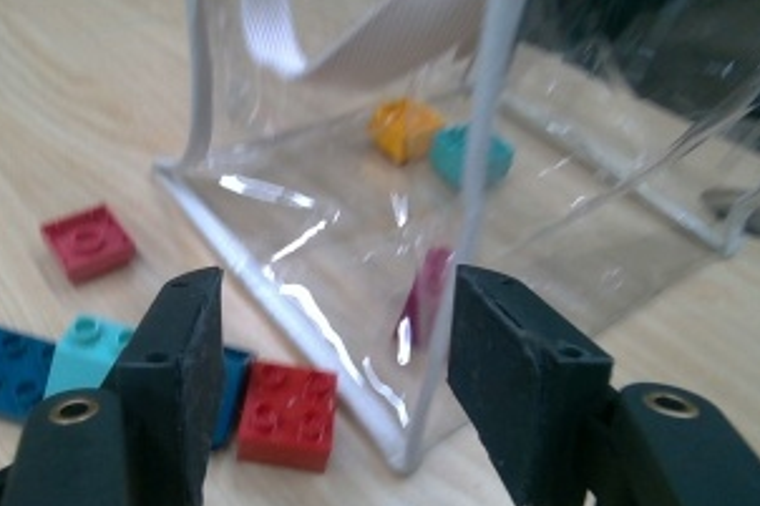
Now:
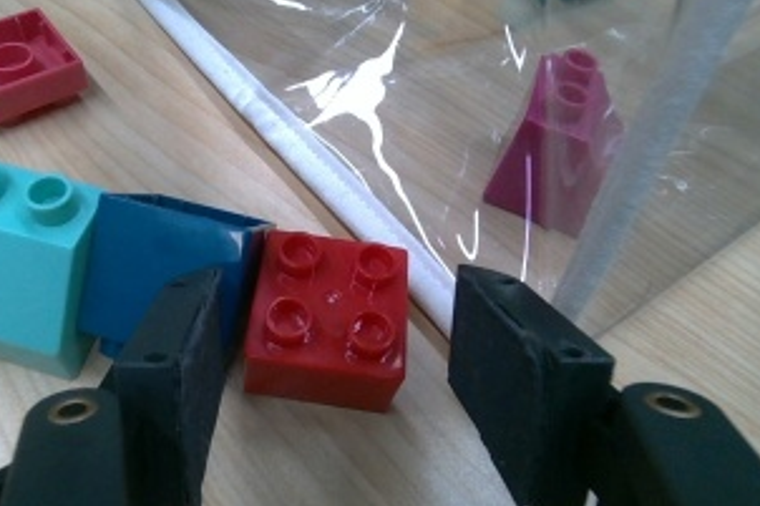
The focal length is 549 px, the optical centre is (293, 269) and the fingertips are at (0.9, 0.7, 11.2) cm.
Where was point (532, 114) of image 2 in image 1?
[414, 287]
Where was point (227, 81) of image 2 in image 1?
[228, 254]
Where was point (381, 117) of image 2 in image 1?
[328, 280]
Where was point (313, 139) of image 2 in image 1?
[282, 296]
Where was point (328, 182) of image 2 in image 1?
[291, 325]
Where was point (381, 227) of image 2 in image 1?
[323, 357]
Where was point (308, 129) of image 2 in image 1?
[279, 289]
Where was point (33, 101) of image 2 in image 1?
[102, 268]
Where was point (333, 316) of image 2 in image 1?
[291, 413]
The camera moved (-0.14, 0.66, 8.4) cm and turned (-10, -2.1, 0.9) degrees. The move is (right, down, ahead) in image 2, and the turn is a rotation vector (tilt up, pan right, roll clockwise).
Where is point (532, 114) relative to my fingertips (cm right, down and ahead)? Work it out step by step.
In image 1: (414, 287)
Lens distortion: small
With the camera's turn undone = (414, 287) rotated by (10, 2.1, -0.9) degrees = (436, 188)
Parallax in x = 436 - 532 = -96 px
Pixels from centre = 436 - 293 = 143 px
Depth = (focal length * move right - pixels from centre * move ahead) / parallax = (549 * (-0.14) - 143 * 8.4) / (-96) = (-76.86 - 1201.2) / (-96) = -1278.06 / (-96) = 13.3 cm
Right of the camera = (x - centre x) * depth / focal length = (532 - 293) * 13.3 / 549 = 5.8 cm
Down from the camera = (y - centre y) * depth / focal length = (114 - 269) * 13.3 / 549 = -3.8 cm
Offset = (right, down, depth) - fingertips = (5.8, -3.8, 13.3) - (0.9, 0.7, 11.2) = (4.9, -4.5, 2.1) cm
Between the fingers? no
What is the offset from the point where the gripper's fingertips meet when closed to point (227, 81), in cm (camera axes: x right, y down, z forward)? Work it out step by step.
In image 1: (228, 254)
Lens distortion: small
With the camera's turn undone = (228, 254) rotated by (10, 2.1, -0.9) degrees = (246, 158)
Parallax in y = 158 - 81 = 77 px
Pixels from centre = 158 - 269 = -111 px
Depth = (focal length * move down - pixels from centre * move ahead) / parallax = (549 * 0.66 - (-111) * 8.4) / 77 = (362.34 - (-932.4)) / 77 = 1294.74 / 77 = 16.8 cm
Right of the camera = (x - centre x) * depth / focal length = (227 - 293) * 16.8 / 549 = -2.0 cm
Down from the camera = (y - centre y) * depth / focal length = (81 - 269) * 16.8 / 549 = -5.8 cm
Offset = (right, down, depth) - fingertips = (-2.0, -5.8, 16.8) - (0.9, 0.7, 11.2) = (-2.9, -6.5, 5.6) cm
Between the fingers? no
